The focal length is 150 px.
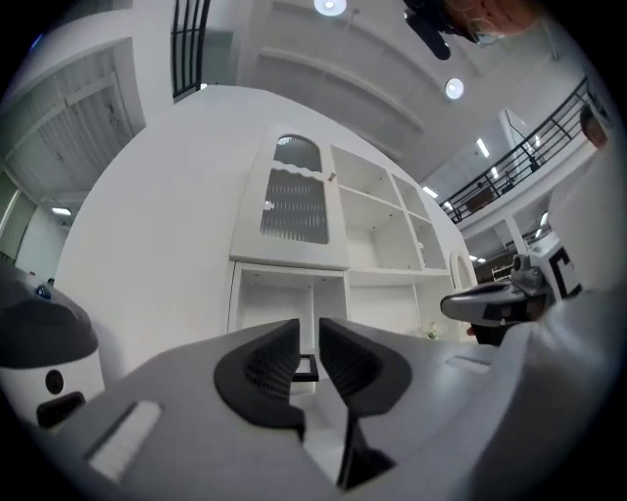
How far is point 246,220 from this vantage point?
0.328 m

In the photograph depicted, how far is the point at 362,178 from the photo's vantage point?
2.730 feet

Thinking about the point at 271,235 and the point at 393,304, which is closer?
the point at 271,235

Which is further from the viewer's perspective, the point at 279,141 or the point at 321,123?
the point at 321,123

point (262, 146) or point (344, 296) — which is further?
point (262, 146)

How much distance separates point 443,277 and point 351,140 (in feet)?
5.265

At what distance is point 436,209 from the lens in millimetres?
1628

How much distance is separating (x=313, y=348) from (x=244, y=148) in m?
1.115

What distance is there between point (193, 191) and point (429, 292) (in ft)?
4.445

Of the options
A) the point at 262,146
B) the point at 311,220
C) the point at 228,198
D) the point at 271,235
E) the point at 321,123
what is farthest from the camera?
the point at 321,123

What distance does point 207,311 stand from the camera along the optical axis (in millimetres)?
421

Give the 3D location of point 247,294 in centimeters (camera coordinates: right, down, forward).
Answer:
(-23.0, 16.2, 49.3)

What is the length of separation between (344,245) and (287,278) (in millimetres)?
179

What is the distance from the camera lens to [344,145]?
4.147 feet

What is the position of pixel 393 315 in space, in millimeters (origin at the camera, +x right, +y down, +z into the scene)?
(431, 352, 682)

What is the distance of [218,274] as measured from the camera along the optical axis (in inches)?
18.83

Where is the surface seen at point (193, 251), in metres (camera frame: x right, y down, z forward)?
(-0.445, 0.011, 0.470)

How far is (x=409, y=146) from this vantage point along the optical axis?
391.4 cm

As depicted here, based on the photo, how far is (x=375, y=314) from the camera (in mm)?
648

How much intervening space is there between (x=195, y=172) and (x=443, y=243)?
85.85 inches

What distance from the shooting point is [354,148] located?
132.9cm

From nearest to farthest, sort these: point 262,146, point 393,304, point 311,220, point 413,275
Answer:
point 311,220
point 262,146
point 413,275
point 393,304

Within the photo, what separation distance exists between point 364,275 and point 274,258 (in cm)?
30.1
